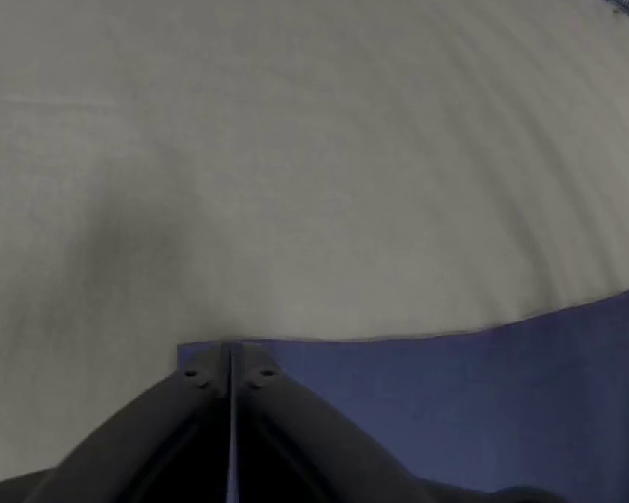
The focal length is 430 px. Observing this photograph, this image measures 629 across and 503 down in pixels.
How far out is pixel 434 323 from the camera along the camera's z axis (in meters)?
0.21

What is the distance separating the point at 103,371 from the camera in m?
0.15

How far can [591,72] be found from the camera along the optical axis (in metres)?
0.48

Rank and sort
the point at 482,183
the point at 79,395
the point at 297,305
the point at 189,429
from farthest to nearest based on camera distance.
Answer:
the point at 482,183 → the point at 297,305 → the point at 79,395 → the point at 189,429

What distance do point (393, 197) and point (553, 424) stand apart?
0.517ft

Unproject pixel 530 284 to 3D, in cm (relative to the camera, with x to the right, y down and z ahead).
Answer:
(13.1, 2.5, 24.3)

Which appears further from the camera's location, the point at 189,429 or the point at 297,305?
the point at 297,305

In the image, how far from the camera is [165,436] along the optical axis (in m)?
0.07

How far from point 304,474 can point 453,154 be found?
10.10 inches

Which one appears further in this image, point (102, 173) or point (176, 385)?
point (102, 173)

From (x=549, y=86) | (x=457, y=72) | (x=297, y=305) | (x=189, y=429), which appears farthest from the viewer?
(x=549, y=86)

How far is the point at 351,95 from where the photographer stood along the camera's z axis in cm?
28.9

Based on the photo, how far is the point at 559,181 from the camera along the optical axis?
30.9 cm

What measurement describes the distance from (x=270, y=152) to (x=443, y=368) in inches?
5.85

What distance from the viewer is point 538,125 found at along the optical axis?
34.6 centimetres

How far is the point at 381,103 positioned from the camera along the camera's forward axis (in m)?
0.29

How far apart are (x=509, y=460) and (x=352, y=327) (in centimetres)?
10.5

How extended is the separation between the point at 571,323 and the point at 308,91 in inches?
8.99

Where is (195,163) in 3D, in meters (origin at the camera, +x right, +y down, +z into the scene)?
(-0.064, -0.047, 0.218)

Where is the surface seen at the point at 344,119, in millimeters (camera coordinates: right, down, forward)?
(21, -85, 271)

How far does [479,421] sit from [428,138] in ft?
0.61

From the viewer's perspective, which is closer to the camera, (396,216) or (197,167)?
(197,167)

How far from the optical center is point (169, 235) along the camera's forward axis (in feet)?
0.63
